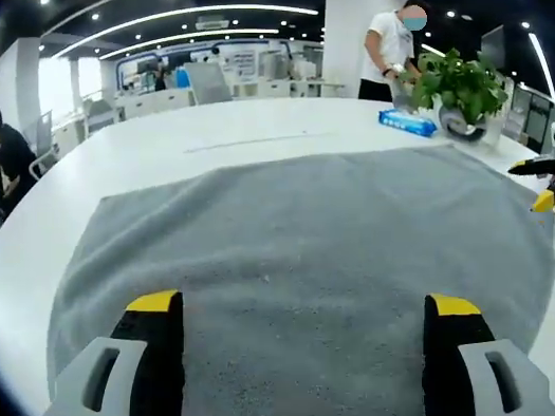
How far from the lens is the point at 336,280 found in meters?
0.15

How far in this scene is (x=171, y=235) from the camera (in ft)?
0.61

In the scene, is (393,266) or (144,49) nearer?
(393,266)

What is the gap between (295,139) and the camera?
400mm

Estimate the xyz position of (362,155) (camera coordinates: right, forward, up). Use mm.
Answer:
(136, 338, 85)

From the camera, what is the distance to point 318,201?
22.8cm

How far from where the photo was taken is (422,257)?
0.15 meters

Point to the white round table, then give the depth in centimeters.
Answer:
(164, 144), 42.3 centimeters

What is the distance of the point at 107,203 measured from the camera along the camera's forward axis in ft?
0.78

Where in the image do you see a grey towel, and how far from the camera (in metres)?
(312, 233), 0.187 metres

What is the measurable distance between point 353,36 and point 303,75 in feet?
3.58

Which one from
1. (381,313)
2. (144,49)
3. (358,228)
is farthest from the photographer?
(144,49)

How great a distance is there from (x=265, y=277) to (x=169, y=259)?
8.1 cm

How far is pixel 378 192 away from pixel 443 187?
118 millimetres

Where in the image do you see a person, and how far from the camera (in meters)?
[391, 38], 1.096 meters

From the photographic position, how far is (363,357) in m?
0.10

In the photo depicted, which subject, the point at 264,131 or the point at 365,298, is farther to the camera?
the point at 264,131

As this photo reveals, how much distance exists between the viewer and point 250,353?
10.5cm

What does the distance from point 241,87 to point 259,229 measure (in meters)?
2.53

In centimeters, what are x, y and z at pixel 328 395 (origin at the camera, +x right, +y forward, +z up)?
(2.3, 8.2, -9.5)
